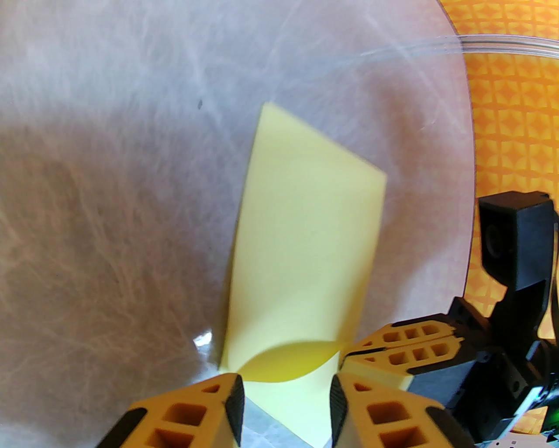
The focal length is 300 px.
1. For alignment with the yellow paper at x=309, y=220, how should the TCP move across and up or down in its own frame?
right: 0.8 inches, up: 1.2 inches
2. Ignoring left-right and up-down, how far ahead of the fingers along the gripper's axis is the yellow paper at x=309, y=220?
about 2.1 inches
